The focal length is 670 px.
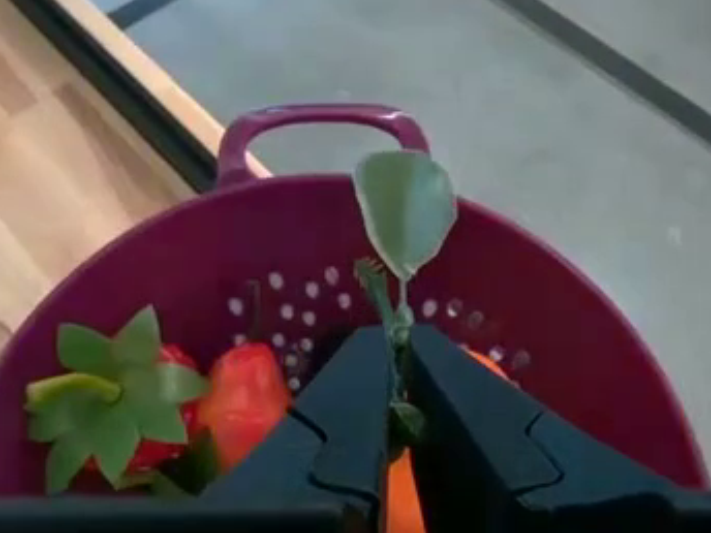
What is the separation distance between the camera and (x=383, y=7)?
1.659m

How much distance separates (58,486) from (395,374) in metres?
0.090

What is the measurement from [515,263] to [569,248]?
124.7 cm

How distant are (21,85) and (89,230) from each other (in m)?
0.127

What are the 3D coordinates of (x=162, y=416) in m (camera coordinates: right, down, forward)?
(-0.041, 0.032, 0.145)

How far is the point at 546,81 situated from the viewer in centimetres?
155.4

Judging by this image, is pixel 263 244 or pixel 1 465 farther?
pixel 263 244

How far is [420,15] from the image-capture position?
1.646 m

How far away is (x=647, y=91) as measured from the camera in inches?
60.61

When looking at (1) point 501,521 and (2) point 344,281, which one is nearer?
(1) point 501,521

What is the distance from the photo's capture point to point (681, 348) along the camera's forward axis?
1.255 m

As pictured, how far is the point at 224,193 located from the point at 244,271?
2.3cm

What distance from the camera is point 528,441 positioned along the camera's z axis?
0.227ft

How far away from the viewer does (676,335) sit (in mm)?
1266

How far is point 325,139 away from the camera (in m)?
1.455

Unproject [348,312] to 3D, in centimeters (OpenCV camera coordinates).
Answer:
(-0.2, 1.3, 18.5)

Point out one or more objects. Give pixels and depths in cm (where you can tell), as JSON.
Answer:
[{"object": "orange", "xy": [402, 498]}, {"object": "colander", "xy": [619, 366], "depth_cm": 15.0}]

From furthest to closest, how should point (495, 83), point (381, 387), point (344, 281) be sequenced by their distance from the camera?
point (495, 83), point (344, 281), point (381, 387)
